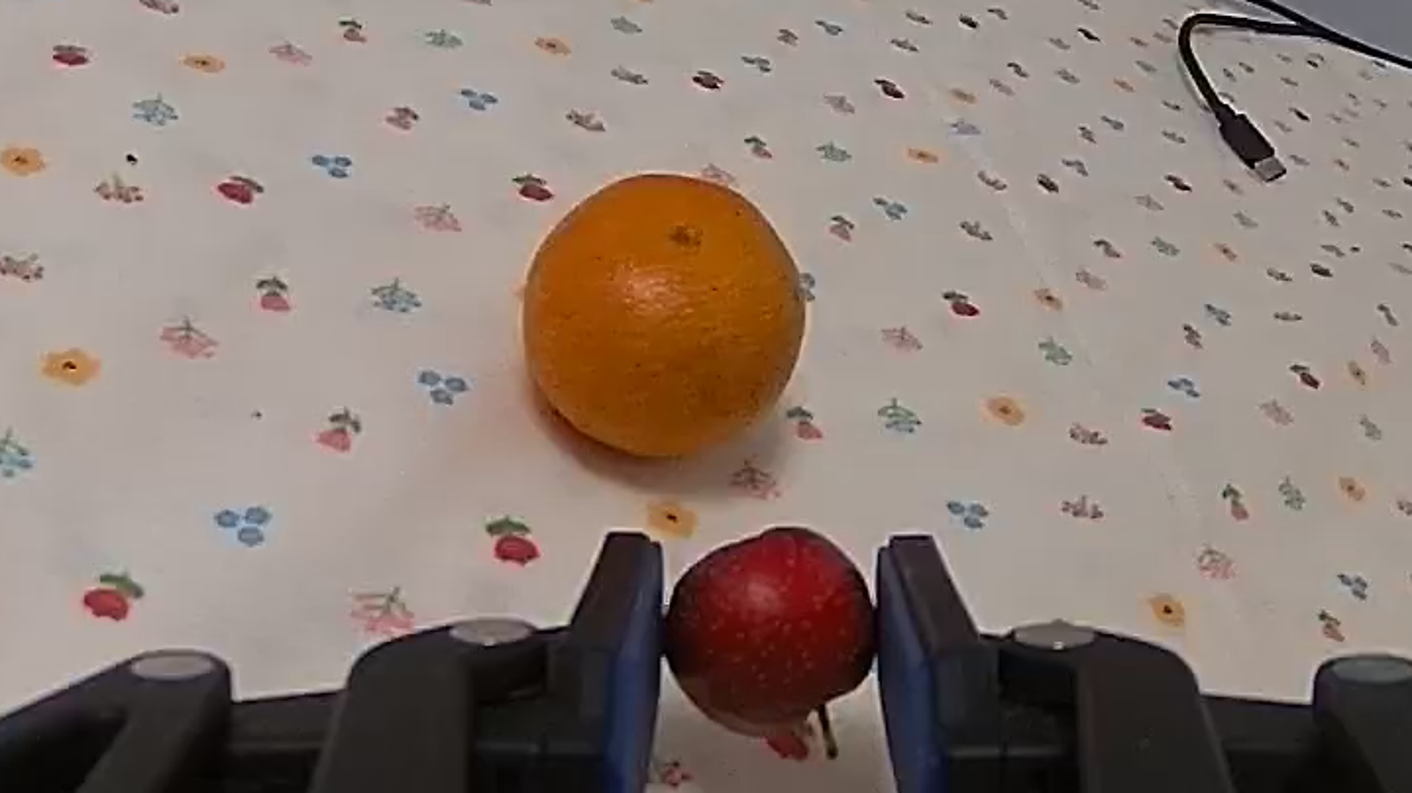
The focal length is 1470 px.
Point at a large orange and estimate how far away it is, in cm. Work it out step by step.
Location: (660, 315)
Endpoints: (664, 173), (664, 464)
Size in pixels = 464 - 173 = 291 px
True size ≈ 4.3 cm
Depth = focal length * true size / size in pixels = 1470 * 4.3 / 291 = 21.7 cm
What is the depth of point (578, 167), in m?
0.28
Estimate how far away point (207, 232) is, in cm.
22.1
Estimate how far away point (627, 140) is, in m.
0.30
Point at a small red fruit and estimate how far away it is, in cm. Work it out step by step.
Location: (768, 631)
Endpoints: (693, 705), (847, 556)
Size in pixels = sqrt((847 - 693)^2 + (705 - 556)^2) = 214 px
True size ≈ 2.2 cm
Depth = focal length * true size / size in pixels = 1470 * 2.2 / 214 = 15.1 cm
